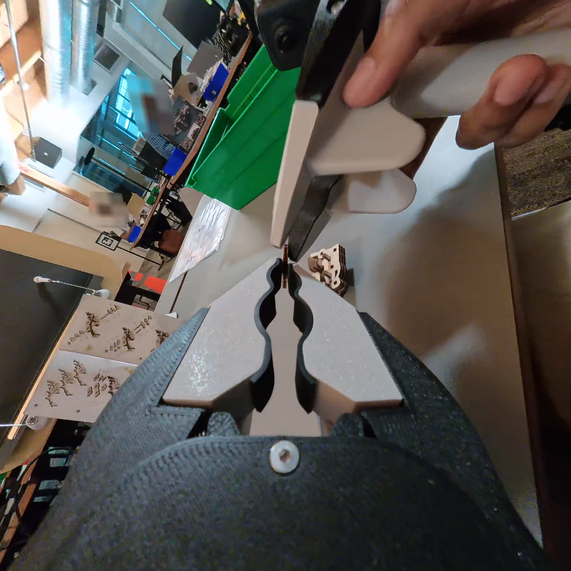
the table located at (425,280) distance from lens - 16cm
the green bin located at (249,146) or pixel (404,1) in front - pixel (404,1)
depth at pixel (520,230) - 20cm
